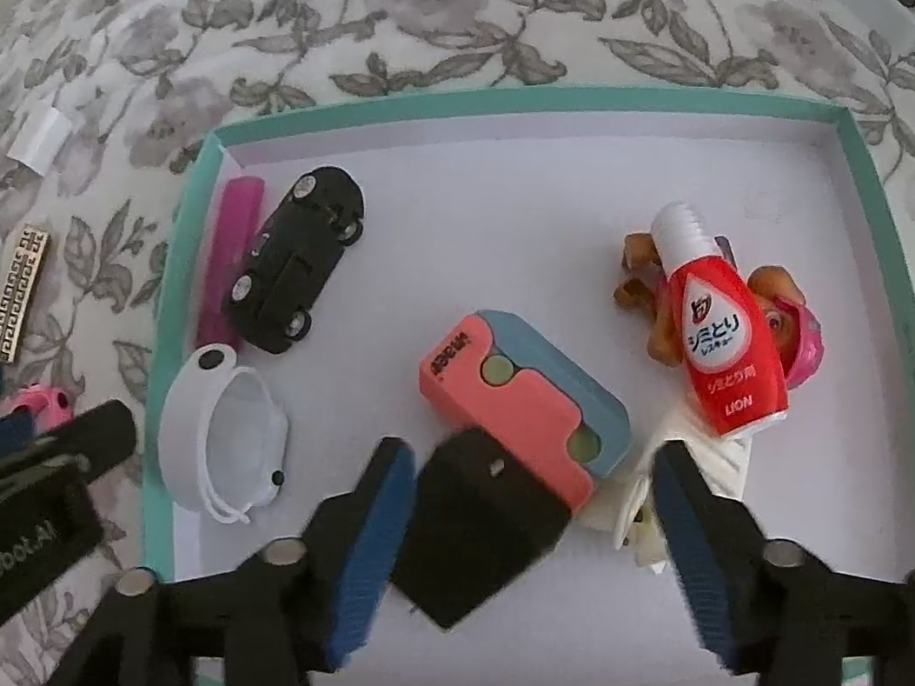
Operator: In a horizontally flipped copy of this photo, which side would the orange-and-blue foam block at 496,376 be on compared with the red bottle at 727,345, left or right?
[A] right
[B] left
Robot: [A] right
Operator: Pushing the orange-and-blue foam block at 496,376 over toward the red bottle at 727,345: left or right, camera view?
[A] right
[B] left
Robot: [A] right
